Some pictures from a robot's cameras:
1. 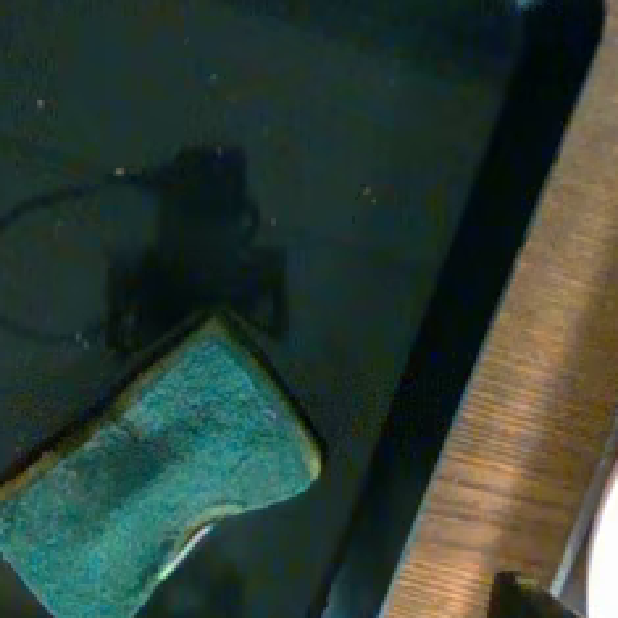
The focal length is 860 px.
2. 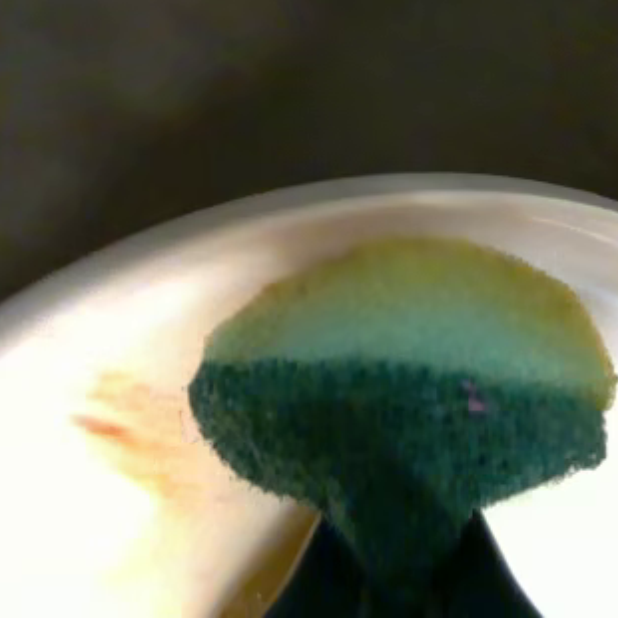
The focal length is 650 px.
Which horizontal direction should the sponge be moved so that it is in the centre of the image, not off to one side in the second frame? left
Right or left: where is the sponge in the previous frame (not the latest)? left
